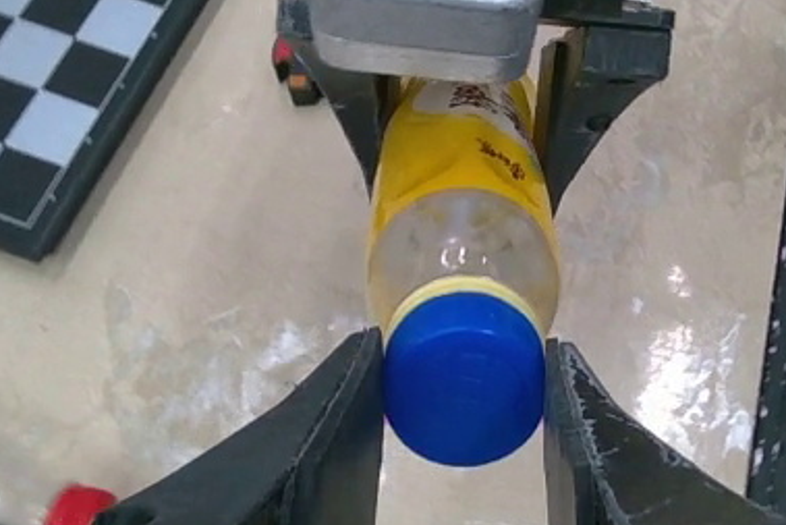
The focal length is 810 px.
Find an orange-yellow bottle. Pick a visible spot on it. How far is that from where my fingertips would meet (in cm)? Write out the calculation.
Where the fingertips would meet: at (462, 354), depth ~ 14.8 cm
Orange-yellow bottle: at (463, 245), depth ~ 16.8 cm
Ahead = object depth - fingertip depth = 16.8 - 14.8 = 2.0 cm
Right of the fingertips ~ -0.1 cm
Down from the fingertips ~ -1.9 cm
Straight-line distance = sqrt(ahead**2 + right**2 + down**2) = sqrt(2.0**2 + (-0.1)**2 + (-1.9)**2) = 2.8 cm
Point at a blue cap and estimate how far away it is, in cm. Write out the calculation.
Pixel: (463, 364)
Opposite edges: (464, 293), (464, 465)
Apparent size = 465 - 293 = 172 px
Actual size ~ 3.2 cm
Depth = focal length * actual size / apparent size = 810 * 3.2 / 172 = 15.1 cm
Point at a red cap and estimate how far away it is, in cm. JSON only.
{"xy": [75, 505], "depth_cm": 33.5}
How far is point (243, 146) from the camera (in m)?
0.451
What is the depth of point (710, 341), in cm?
42.8
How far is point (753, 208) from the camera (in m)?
0.461
